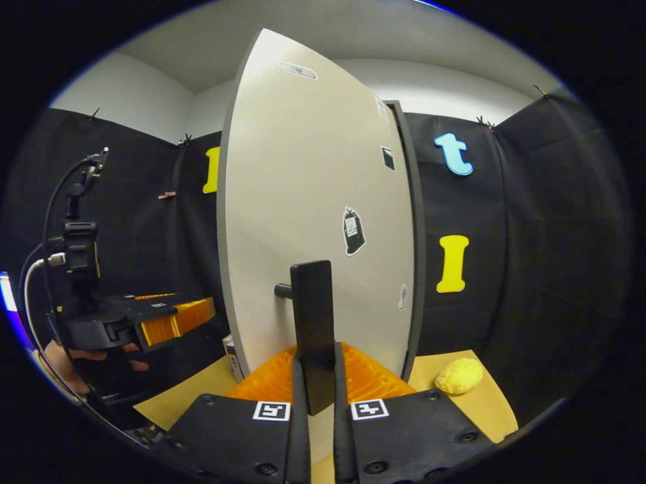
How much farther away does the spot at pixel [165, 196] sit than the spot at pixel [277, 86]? 27.2in
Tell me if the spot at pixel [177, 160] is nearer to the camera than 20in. No
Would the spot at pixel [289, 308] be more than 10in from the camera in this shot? No
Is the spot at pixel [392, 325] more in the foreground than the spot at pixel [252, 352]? No
